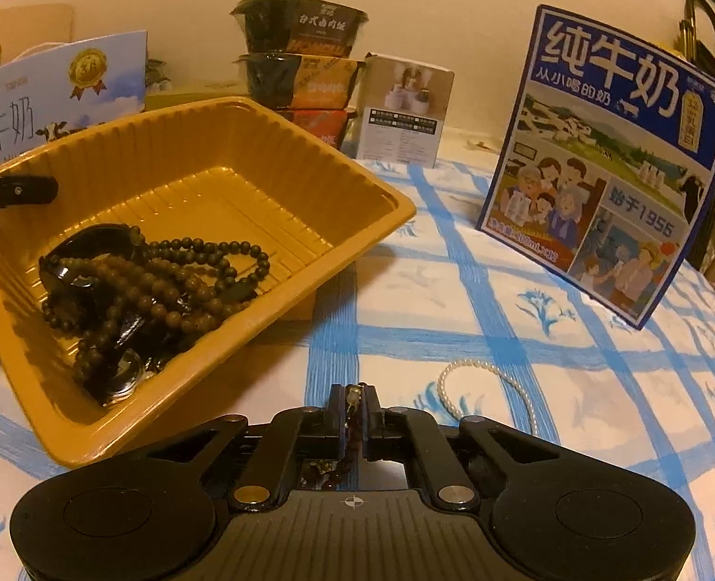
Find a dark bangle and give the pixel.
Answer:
[93, 248]

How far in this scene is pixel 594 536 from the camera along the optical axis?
0.036 metres

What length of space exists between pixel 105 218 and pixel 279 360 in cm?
18.2

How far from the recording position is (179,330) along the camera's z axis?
0.144 metres

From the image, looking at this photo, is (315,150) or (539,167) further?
(539,167)

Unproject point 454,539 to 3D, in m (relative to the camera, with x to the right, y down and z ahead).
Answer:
(0.015, 0.039, 0.043)

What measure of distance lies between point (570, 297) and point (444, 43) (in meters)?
0.990

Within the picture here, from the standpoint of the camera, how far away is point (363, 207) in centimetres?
26.6

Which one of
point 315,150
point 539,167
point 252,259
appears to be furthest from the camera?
point 539,167

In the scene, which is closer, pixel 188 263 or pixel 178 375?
pixel 178 375

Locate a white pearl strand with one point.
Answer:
(490, 380)

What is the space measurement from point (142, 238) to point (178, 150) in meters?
0.126

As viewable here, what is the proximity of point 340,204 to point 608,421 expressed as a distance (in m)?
0.255

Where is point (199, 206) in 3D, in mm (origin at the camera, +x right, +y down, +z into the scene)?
(-127, -70, 256)

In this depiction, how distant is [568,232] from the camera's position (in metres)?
0.305

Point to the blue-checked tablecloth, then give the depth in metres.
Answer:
(448, 314), 0.238 metres

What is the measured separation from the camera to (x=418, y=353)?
0.663 feet

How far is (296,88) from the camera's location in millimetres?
421

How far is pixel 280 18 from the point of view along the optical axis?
13.57 inches

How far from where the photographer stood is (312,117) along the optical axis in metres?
0.455

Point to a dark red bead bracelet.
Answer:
(353, 433)
